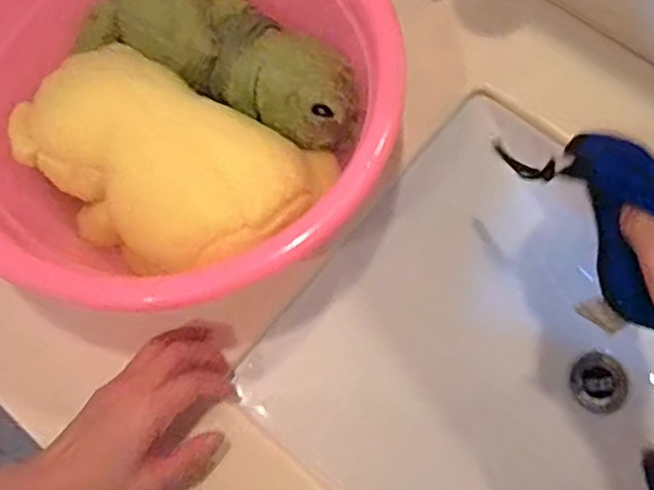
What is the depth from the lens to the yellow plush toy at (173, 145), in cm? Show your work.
Opposite edges: (17, 104), (272, 236)
Real size parallel to the image plane ≈ 21.4 cm
Apparent size = sqrt((272 - 17)^2 + (236 - 104)^2) = 287 px
Focal length ≈ 630 px
Distance = focal length * real size / apparent size = 630 * 21.4 / 287 = 47.0 cm
